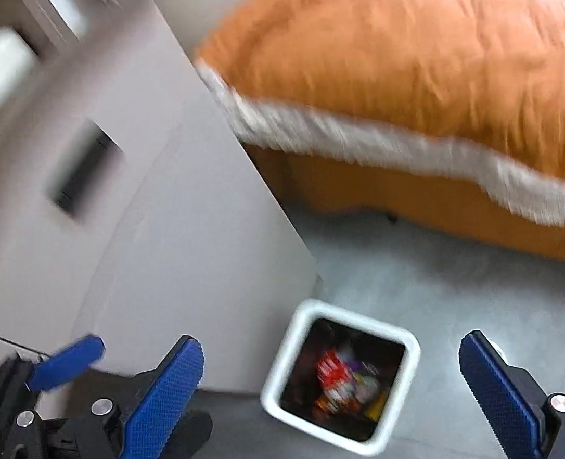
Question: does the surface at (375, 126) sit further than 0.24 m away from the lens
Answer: Yes.

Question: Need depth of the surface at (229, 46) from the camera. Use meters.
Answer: 0.548 m.

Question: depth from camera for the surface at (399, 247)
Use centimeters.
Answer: 84.8 cm.

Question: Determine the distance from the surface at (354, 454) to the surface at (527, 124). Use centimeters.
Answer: 78.1 cm.

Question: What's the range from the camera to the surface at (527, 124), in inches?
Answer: 13.5 in.

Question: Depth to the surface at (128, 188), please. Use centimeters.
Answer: 29.2 cm.

